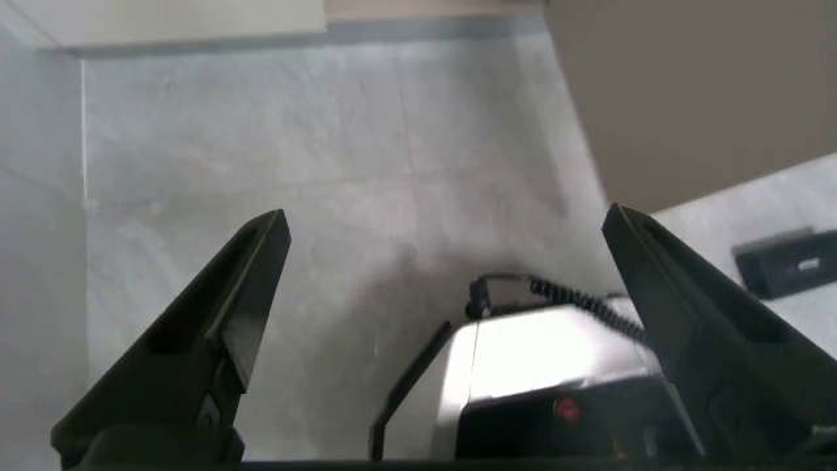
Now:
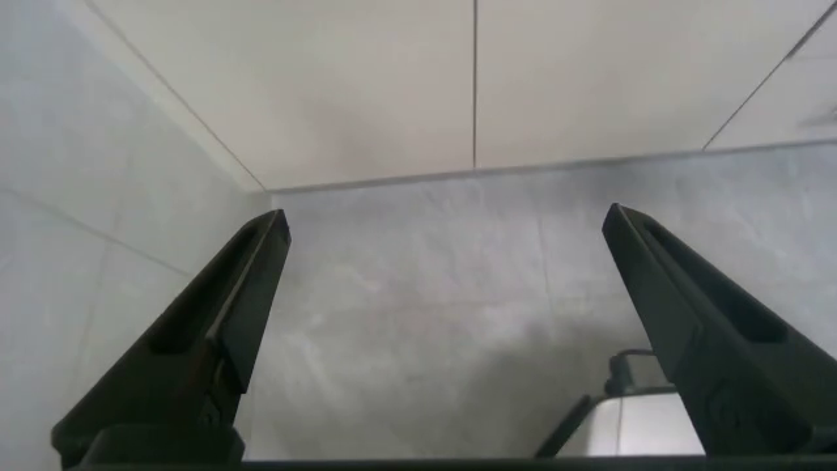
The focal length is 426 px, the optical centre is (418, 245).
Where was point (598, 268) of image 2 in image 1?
[460, 142]
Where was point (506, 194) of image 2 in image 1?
[369, 65]
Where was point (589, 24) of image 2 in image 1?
out of view
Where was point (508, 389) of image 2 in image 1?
[371, 263]
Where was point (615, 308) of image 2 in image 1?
[475, 180]
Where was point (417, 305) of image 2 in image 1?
[274, 186]
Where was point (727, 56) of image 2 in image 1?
out of view
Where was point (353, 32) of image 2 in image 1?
out of view
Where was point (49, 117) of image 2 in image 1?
out of view
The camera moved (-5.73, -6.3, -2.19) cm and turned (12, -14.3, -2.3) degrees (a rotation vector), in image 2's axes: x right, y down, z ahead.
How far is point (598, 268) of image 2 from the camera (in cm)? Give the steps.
Same point in image 1: (460, 142)
Lens distortion: small
With the camera's turn undone = (460, 142) rotated by (-12, 14.3, 2.3) degrees = (572, 234)
Disparity in y = 234 - 268 = -34 px
Pixels from centre = 234 - 245 = -11 px
Depth = (focal length × move down - pixels from centre × move ahead) / disparity = (426 × (-6.3) - (-11) × (-2.19)) / (-34) = (-2683.8 - 24.09) / (-34) = -2707.89 / (-34) = 79.6 cm
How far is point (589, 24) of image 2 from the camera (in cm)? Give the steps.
Same point in image 1: out of view, so can't triangulate
Depth ≈ 49.5 cm
